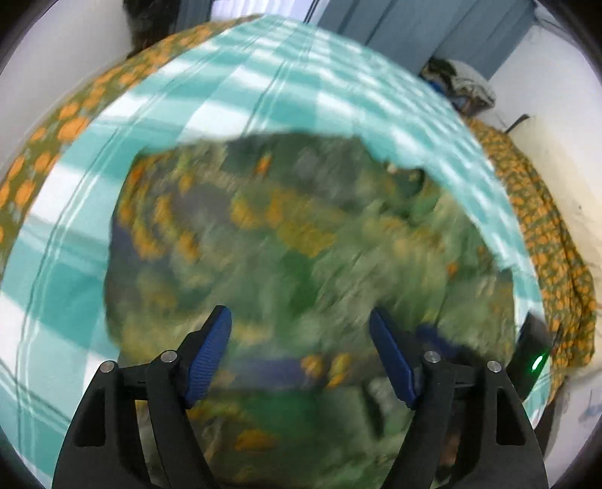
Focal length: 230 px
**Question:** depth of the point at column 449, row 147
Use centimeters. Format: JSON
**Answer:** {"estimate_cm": 60}

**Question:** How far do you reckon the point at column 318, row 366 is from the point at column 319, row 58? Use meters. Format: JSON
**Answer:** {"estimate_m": 0.75}

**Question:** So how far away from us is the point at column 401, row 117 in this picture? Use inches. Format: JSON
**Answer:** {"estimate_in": 20}

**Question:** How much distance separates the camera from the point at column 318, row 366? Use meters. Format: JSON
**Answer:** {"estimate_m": 0.15}

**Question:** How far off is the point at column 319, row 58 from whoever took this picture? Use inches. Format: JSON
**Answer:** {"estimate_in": 20}

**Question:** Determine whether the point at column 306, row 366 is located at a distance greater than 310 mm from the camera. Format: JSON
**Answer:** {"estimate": false}

